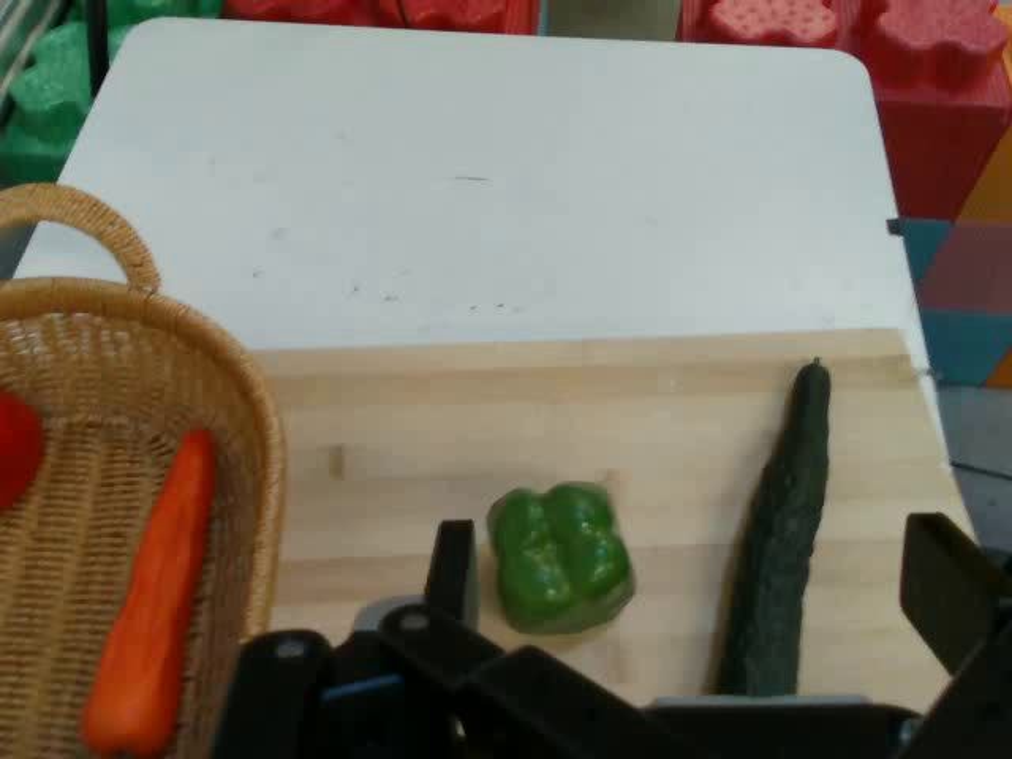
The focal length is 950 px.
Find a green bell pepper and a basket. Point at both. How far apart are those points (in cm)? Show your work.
Green bell pepper: pixel (557, 557), depth ≈ 41.5 cm
Basket: pixel (239, 413), depth ≈ 48.9 cm
Difference in the image plane ≈ 16.9 cm
Depth difference = 48.9 − 41.5 = 7.4 cm
Straight-line distance = √(difference in the image plane² + depth difference²) = √(16.9² + 7.4²) = 18.4 cm
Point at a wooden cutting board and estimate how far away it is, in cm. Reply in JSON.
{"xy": [473, 426], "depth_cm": 53.4}
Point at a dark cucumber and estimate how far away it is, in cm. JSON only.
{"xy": [778, 544], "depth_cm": 47.6}
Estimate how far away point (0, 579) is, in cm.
48.1
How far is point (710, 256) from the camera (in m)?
0.612
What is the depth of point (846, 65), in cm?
72.1
